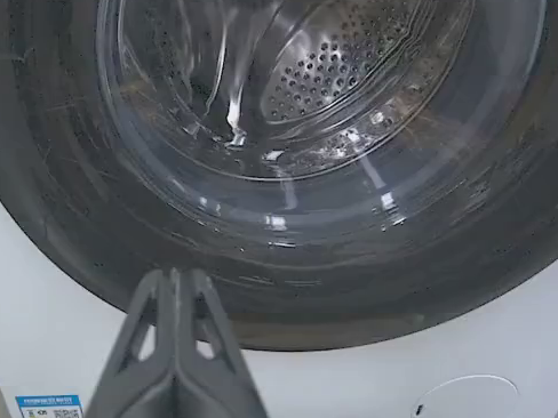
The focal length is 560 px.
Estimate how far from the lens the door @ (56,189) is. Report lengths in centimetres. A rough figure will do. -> 39
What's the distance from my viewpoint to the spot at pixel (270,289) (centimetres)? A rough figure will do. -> 47
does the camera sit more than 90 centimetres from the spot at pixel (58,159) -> Nope
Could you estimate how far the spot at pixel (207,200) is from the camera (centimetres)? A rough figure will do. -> 48
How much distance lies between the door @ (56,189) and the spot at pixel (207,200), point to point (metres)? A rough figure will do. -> 0.13
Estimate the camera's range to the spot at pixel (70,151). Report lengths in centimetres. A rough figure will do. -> 40
